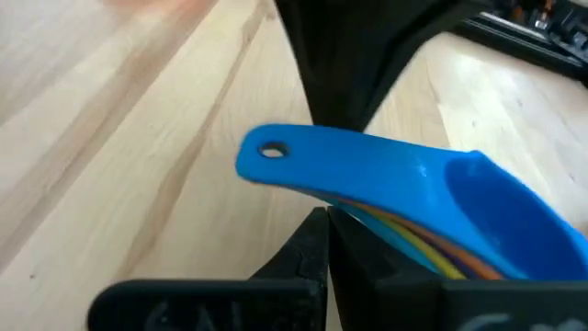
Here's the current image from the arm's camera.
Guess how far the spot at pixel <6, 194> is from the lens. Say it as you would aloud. Thirteen centimetres
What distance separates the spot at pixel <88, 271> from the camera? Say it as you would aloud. Twelve centimetres
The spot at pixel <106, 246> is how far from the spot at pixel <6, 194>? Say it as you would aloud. Five centimetres
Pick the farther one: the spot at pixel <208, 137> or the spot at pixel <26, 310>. The spot at pixel <208, 137>
